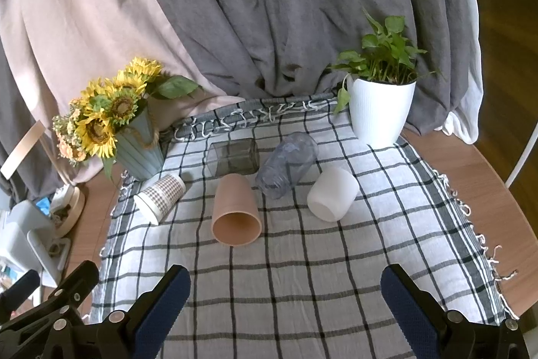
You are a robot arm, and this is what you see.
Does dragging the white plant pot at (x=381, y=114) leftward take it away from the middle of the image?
No
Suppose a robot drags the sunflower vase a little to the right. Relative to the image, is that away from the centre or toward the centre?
Toward the centre
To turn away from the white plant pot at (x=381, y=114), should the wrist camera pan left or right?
Left
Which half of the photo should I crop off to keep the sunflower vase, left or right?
Right
